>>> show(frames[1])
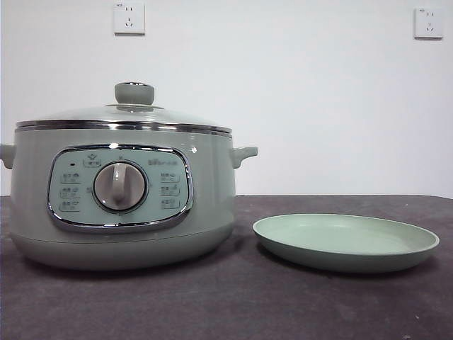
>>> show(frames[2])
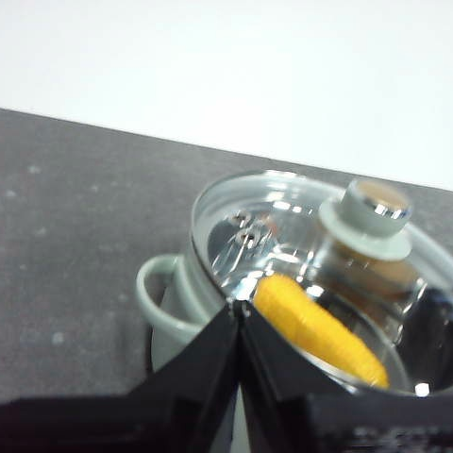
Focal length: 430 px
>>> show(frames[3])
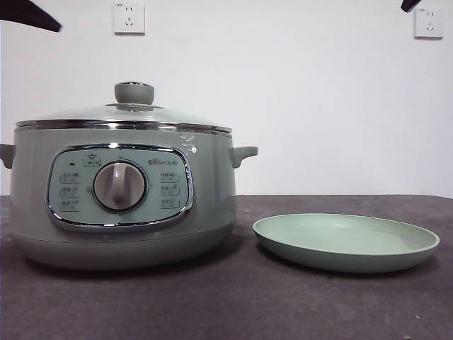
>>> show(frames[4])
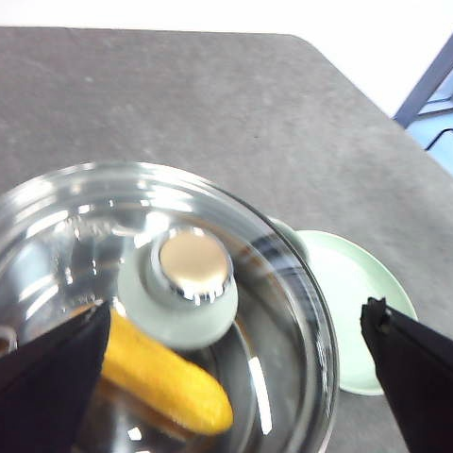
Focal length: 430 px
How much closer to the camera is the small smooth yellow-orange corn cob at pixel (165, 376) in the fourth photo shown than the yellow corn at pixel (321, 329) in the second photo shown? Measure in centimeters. 4.9
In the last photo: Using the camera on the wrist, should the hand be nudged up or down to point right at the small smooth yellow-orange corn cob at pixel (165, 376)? down
